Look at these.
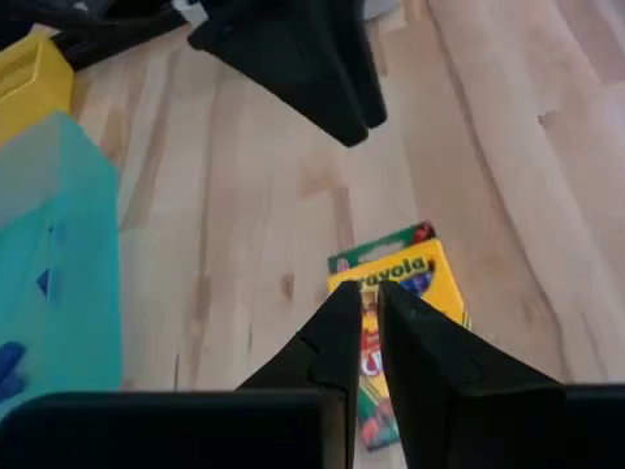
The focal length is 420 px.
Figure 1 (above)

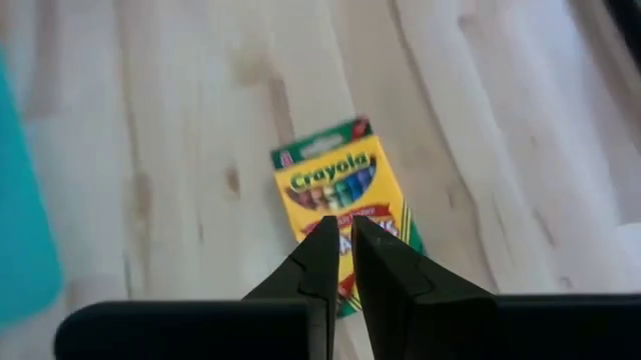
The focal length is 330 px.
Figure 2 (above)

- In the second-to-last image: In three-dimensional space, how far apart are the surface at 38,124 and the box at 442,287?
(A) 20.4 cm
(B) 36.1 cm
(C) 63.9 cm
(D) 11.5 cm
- (B)
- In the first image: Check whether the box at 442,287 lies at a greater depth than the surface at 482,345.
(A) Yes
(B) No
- (A)
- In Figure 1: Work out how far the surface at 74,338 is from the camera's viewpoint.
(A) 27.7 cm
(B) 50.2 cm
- (A)
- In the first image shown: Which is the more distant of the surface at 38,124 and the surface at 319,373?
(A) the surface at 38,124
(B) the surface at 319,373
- (A)
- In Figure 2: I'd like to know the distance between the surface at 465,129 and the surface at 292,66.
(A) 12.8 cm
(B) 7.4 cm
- (A)
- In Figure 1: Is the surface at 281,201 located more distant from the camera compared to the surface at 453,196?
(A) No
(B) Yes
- (B)
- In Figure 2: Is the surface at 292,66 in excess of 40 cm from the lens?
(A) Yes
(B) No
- (B)
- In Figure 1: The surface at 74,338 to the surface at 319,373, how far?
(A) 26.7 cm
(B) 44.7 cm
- (A)
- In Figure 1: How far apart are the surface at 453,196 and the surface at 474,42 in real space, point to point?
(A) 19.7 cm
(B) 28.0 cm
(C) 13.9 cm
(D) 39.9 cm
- (C)
